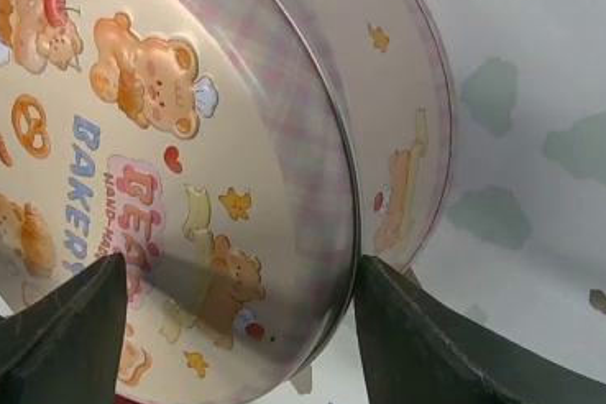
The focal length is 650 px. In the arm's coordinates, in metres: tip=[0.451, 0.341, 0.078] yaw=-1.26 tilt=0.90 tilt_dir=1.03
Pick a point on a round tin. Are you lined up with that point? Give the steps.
Round tin: at (186, 81)
Spot straight below the gripper: (238, 271)
Offset right in the image ≈ 0.003 m
Offset up in the image ≈ 0.044 m
Image right, in the arm's axes = (cos(yaw), sin(yaw)) = (cos(-1.26), sin(-1.26)) = (0.306, -0.952)
Image up, in the arm's axes = (-sin(yaw), cos(yaw)) = (0.952, 0.306)
Move = offset right × image right + offset up × image up = 0.003 × (0.306, -0.952) + 0.044 × (0.952, 0.306) = (0.043, 0.011) m
Target = tip + move = (0.451, 0.341) + (0.043, 0.011) = (0.494, 0.352) m
Length of the move = √(0.043² + 0.011²) = 0.044 m
Lined up (within 0.02 m)? 0.044 ≥ 0.02, so no
